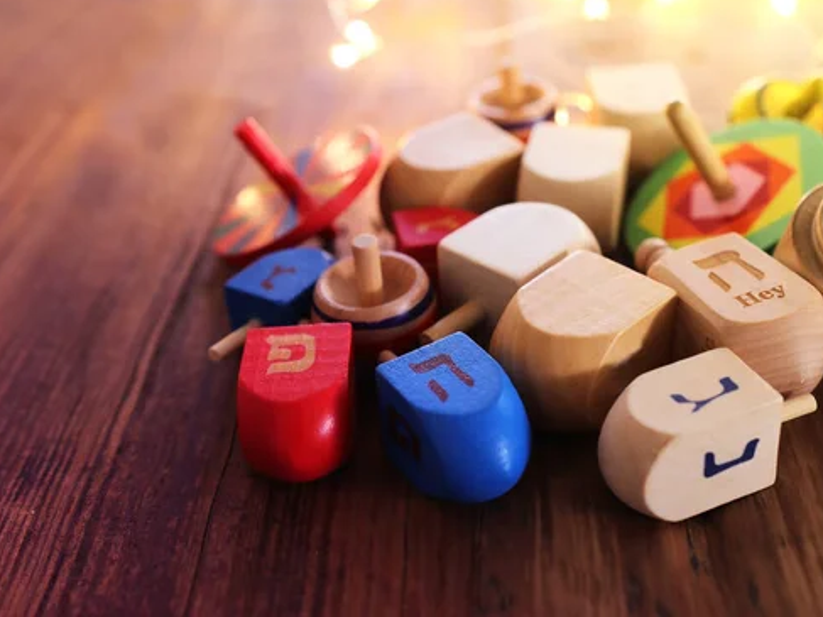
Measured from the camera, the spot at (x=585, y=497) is 314 mm away.
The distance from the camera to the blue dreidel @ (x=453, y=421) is 299 mm.
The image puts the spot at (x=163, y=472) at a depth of 326 mm.
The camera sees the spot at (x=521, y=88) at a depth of 424 mm.
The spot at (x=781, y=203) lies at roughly 366 mm from the camera.
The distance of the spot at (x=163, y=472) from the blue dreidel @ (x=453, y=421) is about 76 mm.
